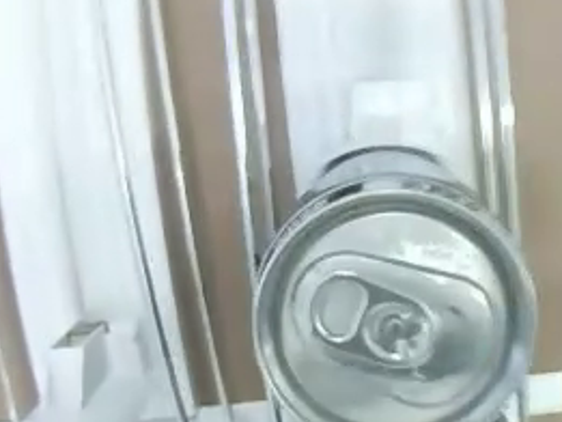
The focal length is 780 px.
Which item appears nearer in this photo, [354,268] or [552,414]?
[354,268]

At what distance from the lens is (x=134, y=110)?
29.1 centimetres

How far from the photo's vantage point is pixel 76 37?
0.953ft

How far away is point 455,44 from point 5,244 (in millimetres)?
191

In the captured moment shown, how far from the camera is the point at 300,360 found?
14.9cm

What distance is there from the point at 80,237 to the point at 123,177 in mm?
29

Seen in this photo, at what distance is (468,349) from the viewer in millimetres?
143

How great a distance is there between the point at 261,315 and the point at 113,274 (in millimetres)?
161

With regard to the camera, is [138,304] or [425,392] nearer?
[425,392]

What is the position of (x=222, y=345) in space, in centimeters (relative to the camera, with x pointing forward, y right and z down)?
(30.2, -2.3, 5.2)

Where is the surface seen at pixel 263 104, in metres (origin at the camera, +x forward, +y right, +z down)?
(0.288, -0.007, -0.040)

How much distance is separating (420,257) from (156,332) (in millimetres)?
177

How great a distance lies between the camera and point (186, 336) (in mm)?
302

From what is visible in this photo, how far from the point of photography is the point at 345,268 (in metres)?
0.146

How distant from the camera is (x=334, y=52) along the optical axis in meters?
0.280

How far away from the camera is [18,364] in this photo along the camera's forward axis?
31.5 centimetres

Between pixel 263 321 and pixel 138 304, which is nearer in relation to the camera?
pixel 263 321

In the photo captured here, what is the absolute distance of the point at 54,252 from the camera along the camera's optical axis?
11.85 inches

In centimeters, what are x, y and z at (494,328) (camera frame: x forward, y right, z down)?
(14.1, 4.0, 2.2)

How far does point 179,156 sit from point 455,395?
0.175 metres

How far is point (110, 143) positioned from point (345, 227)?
0.557ft
